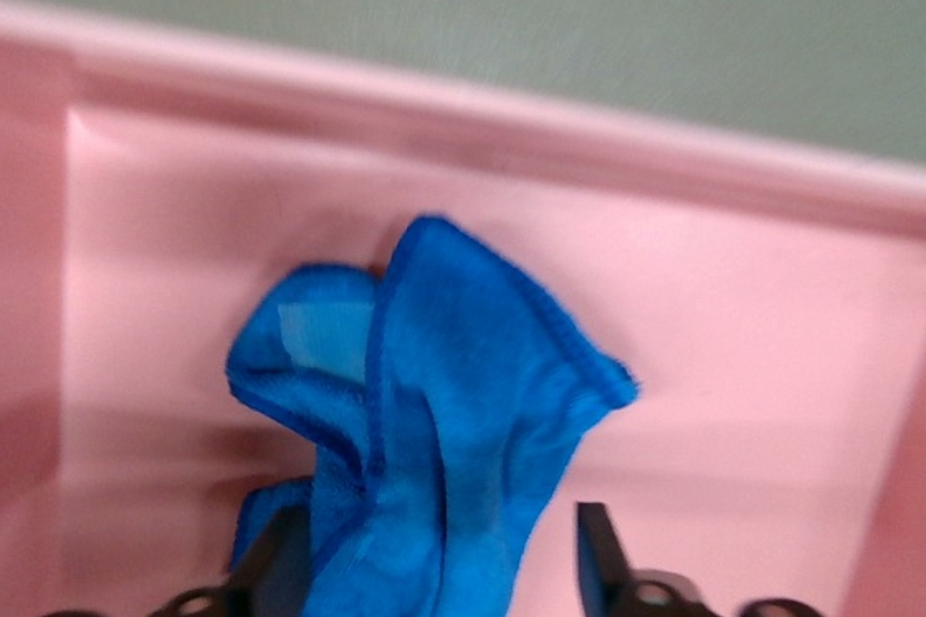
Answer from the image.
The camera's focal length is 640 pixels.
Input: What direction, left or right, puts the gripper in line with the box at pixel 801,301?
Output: right
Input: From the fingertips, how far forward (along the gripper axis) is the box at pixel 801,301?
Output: 2.6 in
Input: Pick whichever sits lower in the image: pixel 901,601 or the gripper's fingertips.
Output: pixel 901,601
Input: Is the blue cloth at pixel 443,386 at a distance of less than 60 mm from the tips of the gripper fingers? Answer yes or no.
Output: yes
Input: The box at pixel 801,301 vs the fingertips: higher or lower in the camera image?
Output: higher
